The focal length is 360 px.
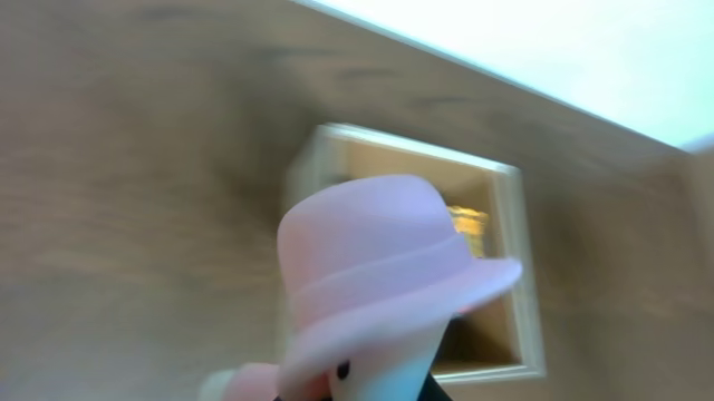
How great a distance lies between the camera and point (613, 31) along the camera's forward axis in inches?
19.03

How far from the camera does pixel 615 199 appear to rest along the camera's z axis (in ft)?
2.033

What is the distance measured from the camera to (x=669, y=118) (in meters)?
0.691

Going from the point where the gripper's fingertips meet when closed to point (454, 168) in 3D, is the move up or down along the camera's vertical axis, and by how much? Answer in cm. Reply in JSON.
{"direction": "up", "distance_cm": 6.5}

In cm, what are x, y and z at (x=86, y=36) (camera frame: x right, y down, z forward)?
(-24.8, -14.9, 32.4)

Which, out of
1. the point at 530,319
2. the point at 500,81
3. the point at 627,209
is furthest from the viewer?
the point at 627,209

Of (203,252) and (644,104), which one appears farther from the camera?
(644,104)

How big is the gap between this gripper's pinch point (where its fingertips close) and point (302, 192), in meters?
0.253

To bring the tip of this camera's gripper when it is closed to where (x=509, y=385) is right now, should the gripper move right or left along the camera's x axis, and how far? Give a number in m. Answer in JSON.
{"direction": "right", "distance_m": 0.169}

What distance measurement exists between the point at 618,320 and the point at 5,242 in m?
0.703

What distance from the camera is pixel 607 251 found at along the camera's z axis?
56.5cm

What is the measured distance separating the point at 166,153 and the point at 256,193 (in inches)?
3.36

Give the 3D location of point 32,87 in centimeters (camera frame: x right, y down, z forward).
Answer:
(-26.8, -9.3, 29.4)

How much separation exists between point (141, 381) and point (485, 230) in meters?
0.313

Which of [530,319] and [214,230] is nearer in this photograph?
[214,230]

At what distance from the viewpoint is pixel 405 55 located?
19.63 inches

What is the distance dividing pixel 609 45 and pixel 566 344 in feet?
1.376

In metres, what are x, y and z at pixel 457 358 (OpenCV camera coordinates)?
(0.095, 0.155, 0.353)

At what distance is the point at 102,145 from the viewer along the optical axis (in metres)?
0.303

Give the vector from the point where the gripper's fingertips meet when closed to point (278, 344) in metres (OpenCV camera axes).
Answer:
(-0.071, 0.092, 0.220)

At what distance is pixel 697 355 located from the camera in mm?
583

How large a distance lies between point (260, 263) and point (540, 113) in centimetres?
51.6

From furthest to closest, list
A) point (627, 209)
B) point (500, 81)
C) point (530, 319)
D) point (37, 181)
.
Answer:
point (627, 209) > point (500, 81) > point (530, 319) > point (37, 181)

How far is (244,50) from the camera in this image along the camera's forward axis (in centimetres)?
39.1

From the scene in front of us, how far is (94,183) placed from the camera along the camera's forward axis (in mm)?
292

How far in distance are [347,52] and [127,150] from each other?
0.899ft
